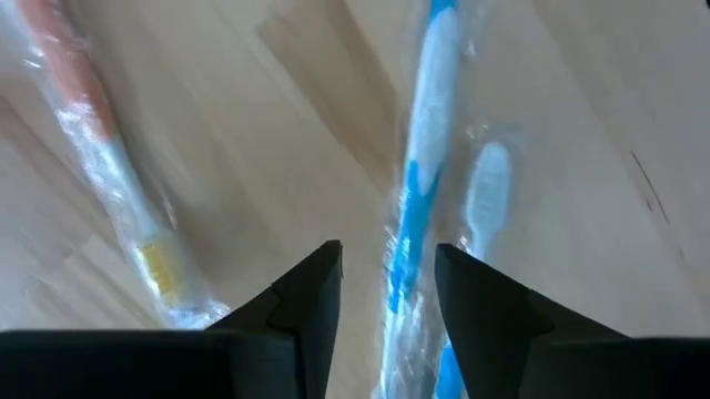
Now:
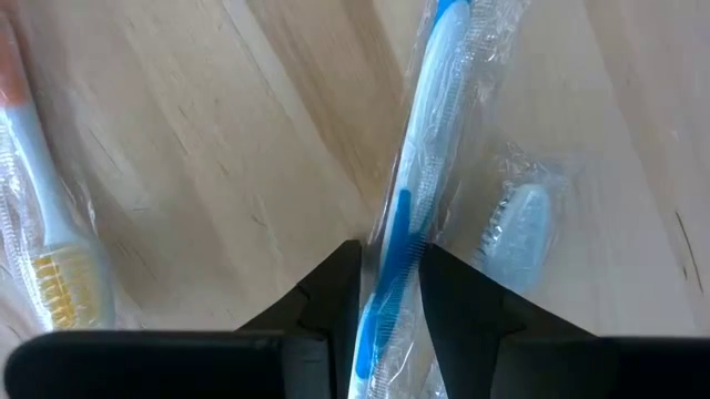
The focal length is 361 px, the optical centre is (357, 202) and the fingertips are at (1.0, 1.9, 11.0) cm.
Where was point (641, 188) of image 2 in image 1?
[595, 137]
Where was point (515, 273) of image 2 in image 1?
[487, 211]
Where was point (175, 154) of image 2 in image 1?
[221, 157]
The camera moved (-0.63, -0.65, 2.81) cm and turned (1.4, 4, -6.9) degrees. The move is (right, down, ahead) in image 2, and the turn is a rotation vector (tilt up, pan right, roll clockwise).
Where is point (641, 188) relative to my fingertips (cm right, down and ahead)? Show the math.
In image 1: (595, 137)
Lens distortion: small
With the camera's turn undone = (595, 137) rotated by (-1.4, -4, 6.9) degrees = (565, 175)
Disparity in x = 565 − 641 = -76 px
Pixels from centre = 565 − 357 = 208 px
Depth = (focal length × move right − pixels from centre × move ahead) ÷ disparity = (361 × (-0.63) − 208 × 2.81) ÷ (-76) = (-227.43 − 584.48) ÷ (-76) = -811.91 ÷ (-76) = 10.7 cm
Right of the camera ≈ 8.6 cm
Down from the camera ≈ -0.4 cm
Offset = (right, down, depth) − fingertips = (8.6, -0.4, 10.7) − (1.0, 1.9, 11.0) = (7.6, -2.3, -0.3) cm
Is that point where the fingertips would close? no
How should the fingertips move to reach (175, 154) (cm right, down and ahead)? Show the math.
In image 1: (221, 157)
Lens distortion: small
With the camera's turn undone = (221, 157) rotated by (-1.4, -4, 6.9) degrees = (198, 147)
Disparity in x = 198 − 175 = 23 px
Pixels from centre = 198 − 357 = -159 px
Depth = (focal length × move right − pixels from centre × move ahead) ÷ disparity = (361 × (-0.63) − (-159) × 2.81) ÷ 23 = (-227.43 − (-446.79)) ÷ 23 = 219.36 ÷ 23 = 9.5 cm
Right of the camera = (x − centre x) × depth ÷ focal length = (175 − 357) × 9.5 ÷ 361 = -4.8 cm
Down from the camera = (y − centre y) × depth ÷ focal length = (154 − 202) × 9.5 ÷ 361 = -1.3 cm
Offset = (right, down, depth) − fingertips = (-4.8, -1.3, 9.5) − (1.0, 1.9, 11.0) = (-5.8, -3.2, -1.5) cm
Is that point where the fingertips would close? no
